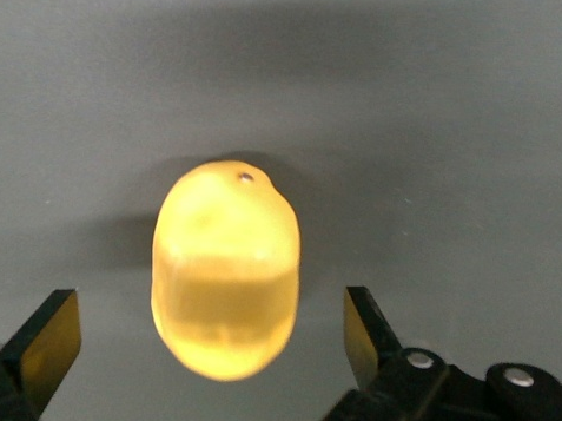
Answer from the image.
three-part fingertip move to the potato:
0.5 centimeters right, 2.8 centimeters up and 0.5 centimeters back.
